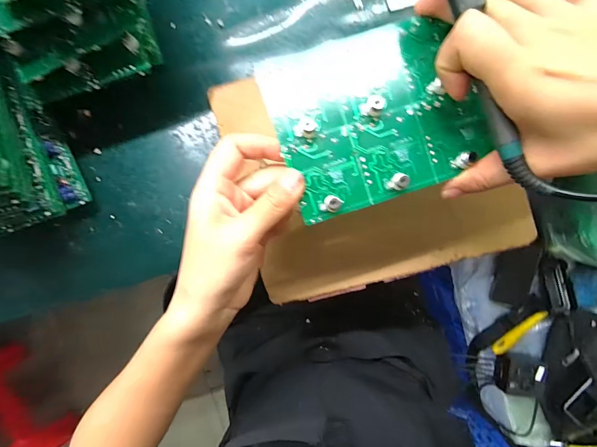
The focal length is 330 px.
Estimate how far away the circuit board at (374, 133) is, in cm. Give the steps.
Endpoints: (284, 162), (474, 99)
Physical size: about 12.8 cm
Apparent size = sqrt((474 - 284)^2 + (162 - 99)^2) = 200 px
Depth = focal length * physical size / apparent size = 330 * 12.8 / 200 = 21.1 cm
